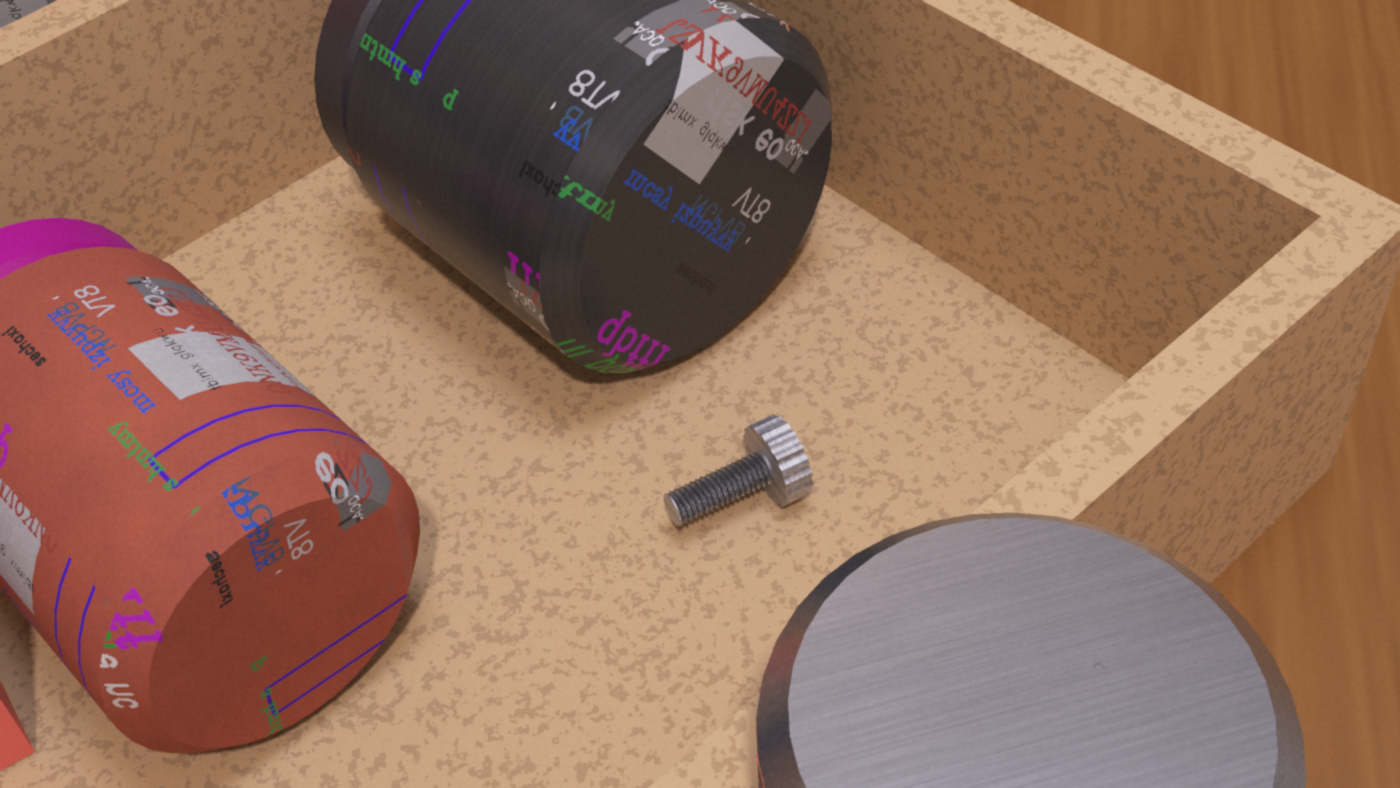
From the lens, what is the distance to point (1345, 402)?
36.6cm

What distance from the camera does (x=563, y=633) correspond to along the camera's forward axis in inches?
14.35

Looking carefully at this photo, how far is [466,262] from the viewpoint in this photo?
38.8 cm

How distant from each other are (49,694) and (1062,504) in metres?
0.212

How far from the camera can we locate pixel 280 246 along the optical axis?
44.9cm

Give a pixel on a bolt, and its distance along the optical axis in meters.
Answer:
(759, 469), 0.376 meters

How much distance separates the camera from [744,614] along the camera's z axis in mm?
365

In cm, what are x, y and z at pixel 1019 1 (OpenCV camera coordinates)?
(9.3, -11.4, 50.6)

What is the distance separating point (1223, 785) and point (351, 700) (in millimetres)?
204

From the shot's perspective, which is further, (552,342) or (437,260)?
(437,260)

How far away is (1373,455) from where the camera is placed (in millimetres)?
388

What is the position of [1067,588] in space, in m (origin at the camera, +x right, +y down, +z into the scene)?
(0.047, 0.025, 0.222)

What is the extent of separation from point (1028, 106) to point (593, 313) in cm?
10.4

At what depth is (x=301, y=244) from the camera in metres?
0.449

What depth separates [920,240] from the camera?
0.435 m

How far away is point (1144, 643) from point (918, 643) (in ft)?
0.091

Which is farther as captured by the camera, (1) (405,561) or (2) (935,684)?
(1) (405,561)

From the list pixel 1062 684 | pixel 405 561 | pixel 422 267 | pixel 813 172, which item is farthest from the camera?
pixel 422 267
